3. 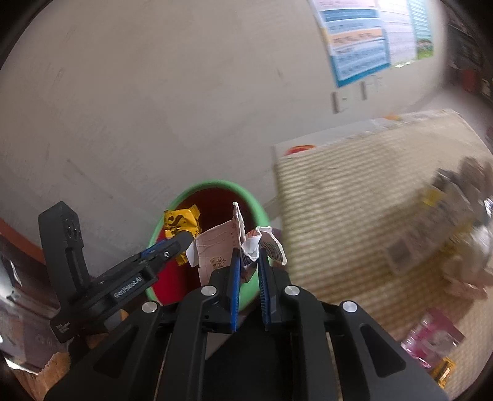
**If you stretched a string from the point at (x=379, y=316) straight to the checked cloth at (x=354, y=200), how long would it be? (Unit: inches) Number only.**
6.3

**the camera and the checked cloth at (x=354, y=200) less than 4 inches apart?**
nope

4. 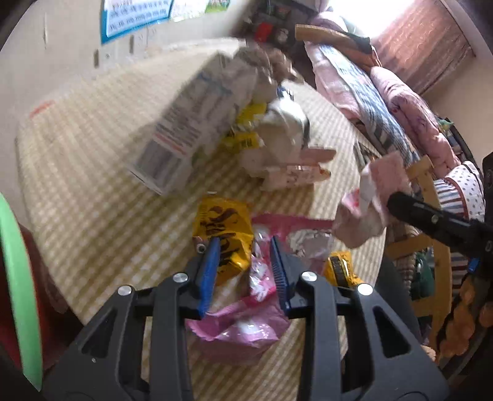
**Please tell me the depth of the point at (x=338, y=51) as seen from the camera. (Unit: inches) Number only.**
34.2

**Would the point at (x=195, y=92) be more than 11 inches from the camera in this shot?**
nope

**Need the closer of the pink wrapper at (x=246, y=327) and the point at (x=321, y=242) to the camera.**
pink wrapper at (x=246, y=327)

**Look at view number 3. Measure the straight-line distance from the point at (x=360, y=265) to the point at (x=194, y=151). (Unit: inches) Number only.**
18.0

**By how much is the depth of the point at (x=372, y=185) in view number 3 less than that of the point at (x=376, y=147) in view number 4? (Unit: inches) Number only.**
6.3

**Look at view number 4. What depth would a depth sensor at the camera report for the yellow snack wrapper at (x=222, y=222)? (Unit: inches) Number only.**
5.1

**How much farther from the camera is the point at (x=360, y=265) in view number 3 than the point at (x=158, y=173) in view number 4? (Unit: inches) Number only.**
3.2

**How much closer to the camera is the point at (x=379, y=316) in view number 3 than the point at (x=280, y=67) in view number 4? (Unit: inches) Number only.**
1.9

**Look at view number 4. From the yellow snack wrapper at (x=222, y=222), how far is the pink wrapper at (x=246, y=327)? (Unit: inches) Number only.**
2.9

